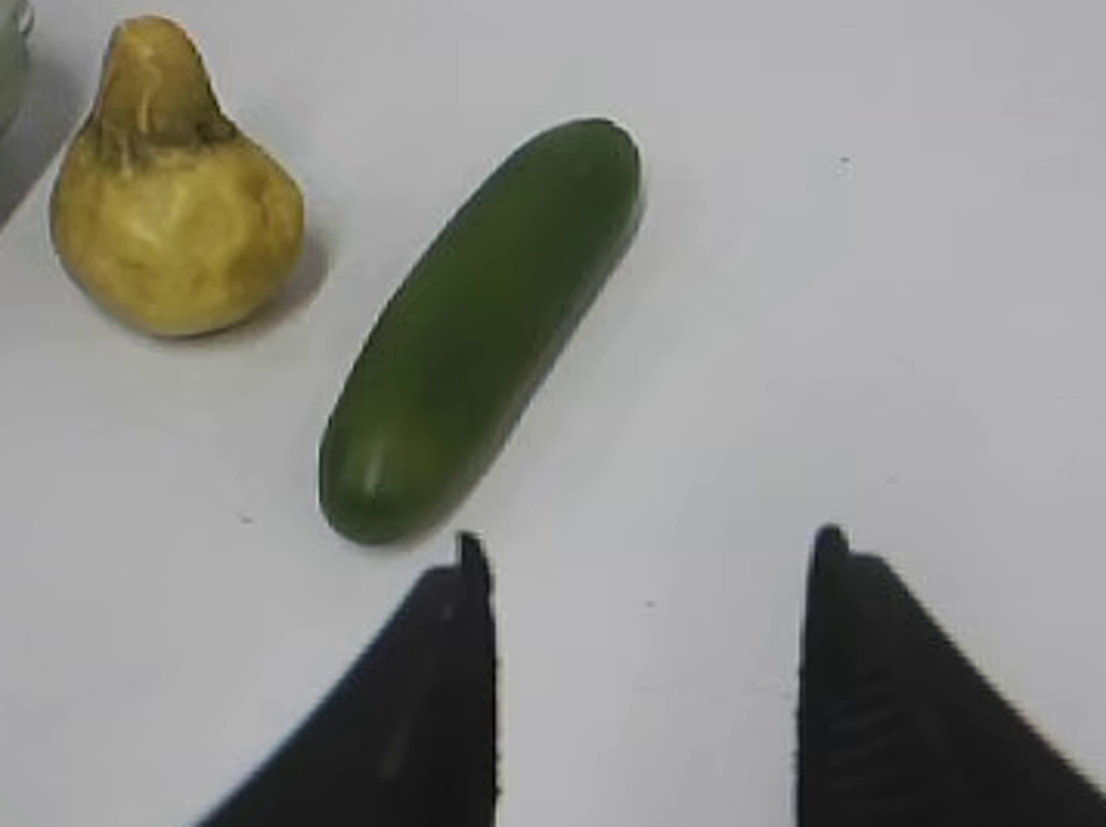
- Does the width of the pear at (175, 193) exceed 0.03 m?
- Yes
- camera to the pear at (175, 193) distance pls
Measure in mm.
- 424 mm.
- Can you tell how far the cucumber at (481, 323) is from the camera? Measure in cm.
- About 43.0 cm.
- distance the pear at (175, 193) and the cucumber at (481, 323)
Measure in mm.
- They're about 92 mm apart.
